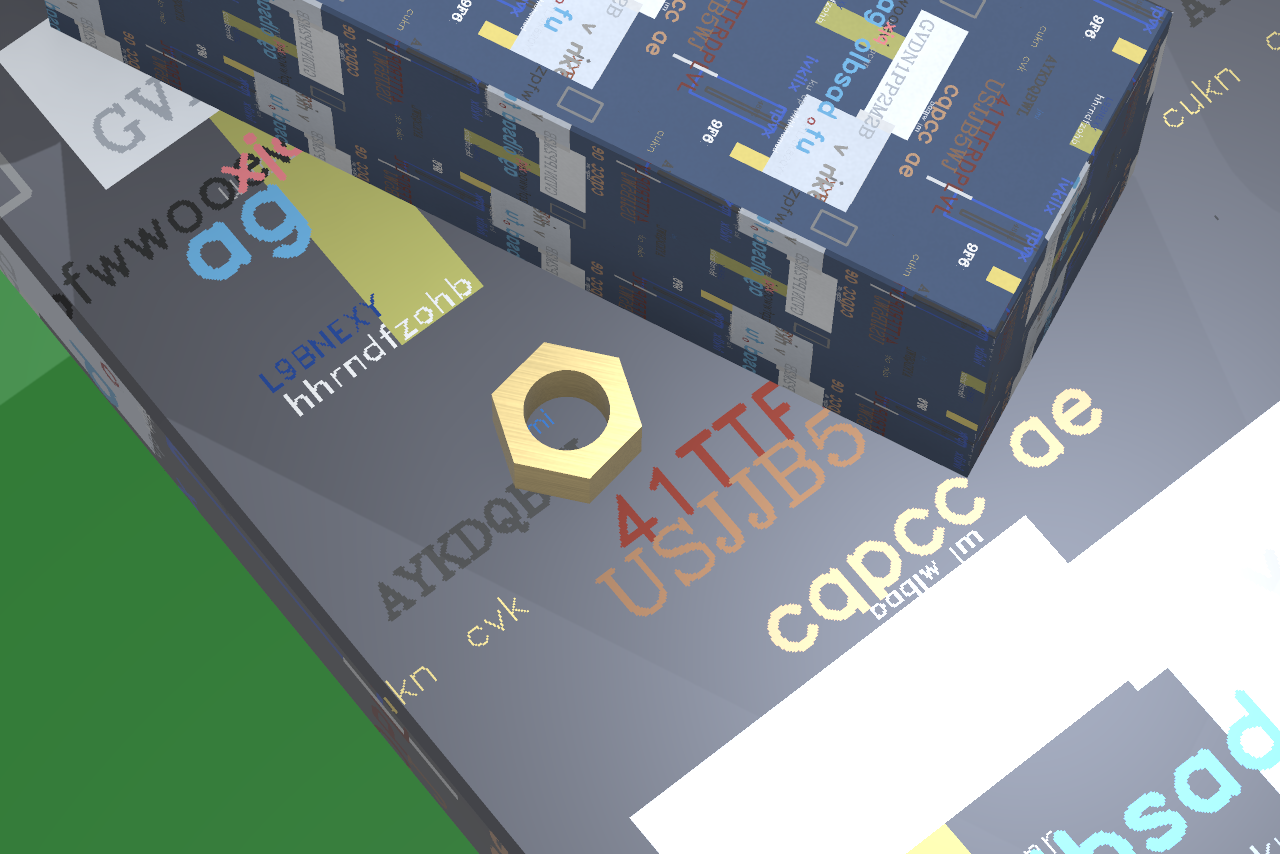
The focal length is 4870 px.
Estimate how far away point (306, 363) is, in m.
0.952
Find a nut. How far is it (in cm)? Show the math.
Location: (566, 380)
Endpoints: (541, 345), (592, 500)
Span in pixels = sqrt((592 - 541)^2 + (500 - 345)^2) = 163 px
Real span ≈ 3.1 cm
Depth = focal length * real span / span in pixels = 4870 * 3.1 / 163 = 92.6 cm
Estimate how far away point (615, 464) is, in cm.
93.7
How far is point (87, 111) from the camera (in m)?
0.971
